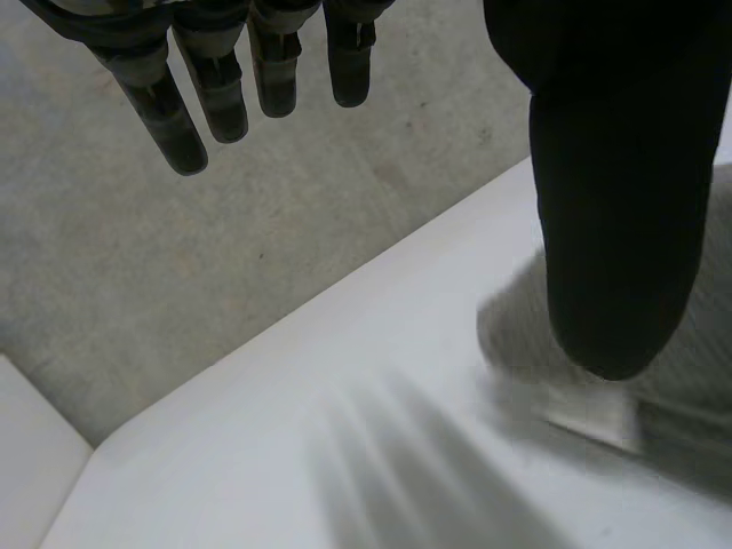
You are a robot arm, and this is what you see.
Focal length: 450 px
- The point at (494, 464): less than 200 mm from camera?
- Nope.
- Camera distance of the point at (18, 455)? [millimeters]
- 514 mm.
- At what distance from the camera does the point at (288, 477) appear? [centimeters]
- 36.4 cm.
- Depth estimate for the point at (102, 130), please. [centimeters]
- 59.8 cm.
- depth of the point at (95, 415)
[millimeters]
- 656 mm.
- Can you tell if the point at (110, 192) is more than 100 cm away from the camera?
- Nope.
